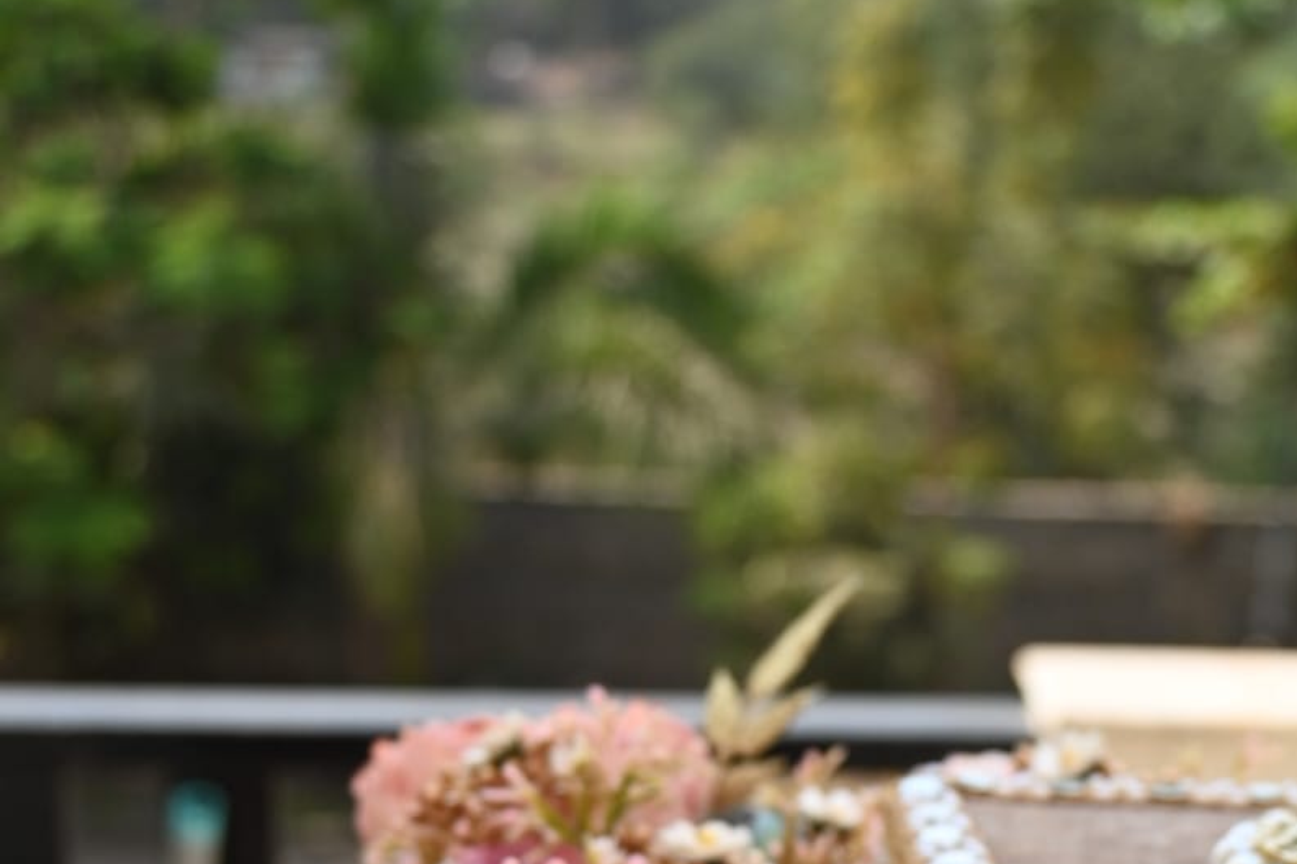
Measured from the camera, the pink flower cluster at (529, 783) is 71.4 centimeters away.
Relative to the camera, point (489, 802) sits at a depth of 71.7 centimeters.
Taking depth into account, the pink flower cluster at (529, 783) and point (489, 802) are 0.9 centimeters apart.
